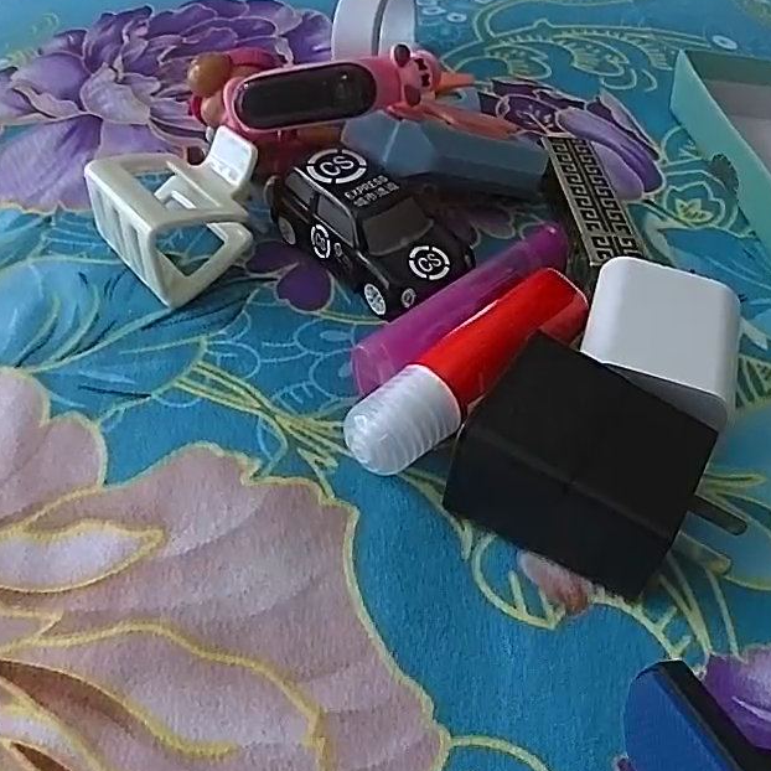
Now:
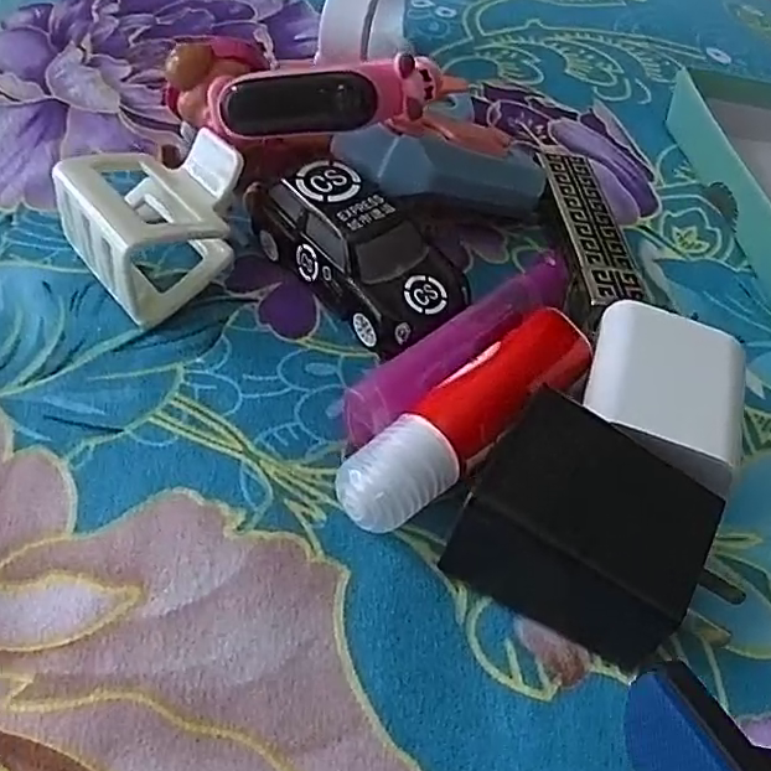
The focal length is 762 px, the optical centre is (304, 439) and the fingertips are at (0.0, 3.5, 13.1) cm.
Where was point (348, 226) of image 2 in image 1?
[355, 203]
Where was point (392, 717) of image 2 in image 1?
[398, 644]
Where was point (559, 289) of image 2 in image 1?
[559, 254]
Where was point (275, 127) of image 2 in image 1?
[286, 119]
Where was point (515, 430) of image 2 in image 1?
[511, 375]
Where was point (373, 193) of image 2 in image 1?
[378, 174]
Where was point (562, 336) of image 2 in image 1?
[559, 293]
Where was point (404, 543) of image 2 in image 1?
[410, 486]
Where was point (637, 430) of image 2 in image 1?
[630, 370]
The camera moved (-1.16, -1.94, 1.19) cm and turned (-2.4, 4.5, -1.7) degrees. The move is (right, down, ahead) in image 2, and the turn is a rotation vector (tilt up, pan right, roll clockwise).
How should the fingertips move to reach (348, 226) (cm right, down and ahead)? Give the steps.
In image 1: (355, 203)
Lens distortion: small
Without the rotation = (355, 203) rotated by (2.4, -4.5, 1.7) degrees = (303, 169)
Parallax in y = 169 − 226 = -57 px
Pixels from centre = 169 − 439 = -270 px
Depth = (focal length × move down − pixels from centre × move ahead) ÷ parallax = (762 × (-1.94) − (-270) × 1.19) ÷ (-57) = (-1478.28 − (-321.3)) ÷ (-57) = -1156.98 ÷ (-57) = 20.3 cm
Right of the camera ≈ 1.2 cm
Down from the camera ≈ -5.9 cm
Offset = (right, down, depth) − fingertips = (1.2, -5.9, 20.3) − (0.0, 3.5, 13.1) = (1.2, -9.4, 7.2) cm
Is that point where the fingertips would close? no
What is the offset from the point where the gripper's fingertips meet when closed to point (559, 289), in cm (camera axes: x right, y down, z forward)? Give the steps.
In image 1: (559, 254)
Lens distortion: large, but it mostly cancels out here
Without the rotation = (559, 254) rotated by (2.4, -4.5, 1.7) degrees = (502, 231)
Parallax in y = 231 − 289 = -58 px
Pixels from centre = 231 − 439 = -208 px
Depth = (focal length × move down − pixels from centre × move ahead) ÷ parallax = (762 × (-1.94) − (-208) × 1.19) ÷ (-58) = (-1478.28 − (-247.52)) ÷ (-58) = -1230.76 ÷ (-58) = 21.2 cm
Right of the camera ≈ 7.5 cm
Down from the camera ≈ -4.4 cm
Offset = (right, down, depth) − fingertips = (7.5, -4.4, 21.2) − (0.0, 3.5, 13.1) = (7.5, -7.9, 8.1) cm
Is that point where the fingertips would close? no
